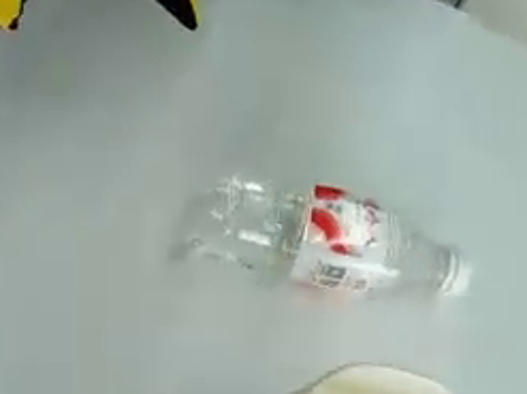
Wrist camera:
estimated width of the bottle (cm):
5.6
